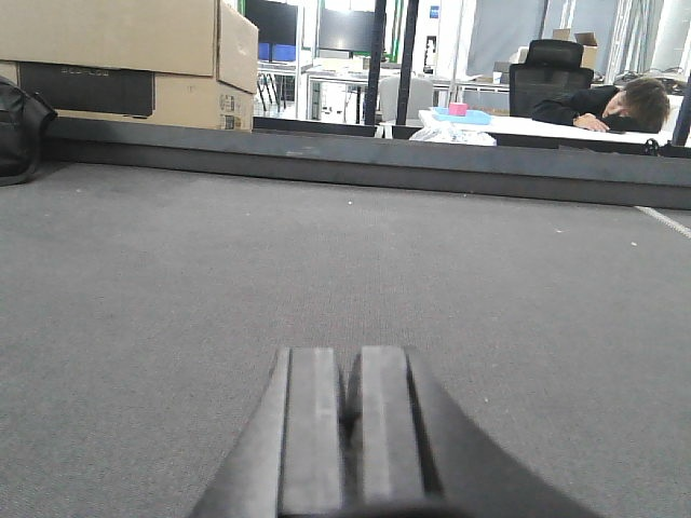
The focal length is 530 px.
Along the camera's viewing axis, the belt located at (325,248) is 24.8 inches out.
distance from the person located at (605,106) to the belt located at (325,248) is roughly 80.3 inches
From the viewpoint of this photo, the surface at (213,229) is 26.4 inches away.
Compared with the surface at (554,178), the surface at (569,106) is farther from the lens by 54.1 inches.
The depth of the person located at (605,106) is 88.0 inches.
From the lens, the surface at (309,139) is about 35.7 inches away.
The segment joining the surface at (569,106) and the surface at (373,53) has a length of 38.7 inches.
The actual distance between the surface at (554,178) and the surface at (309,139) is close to 16.2 inches.
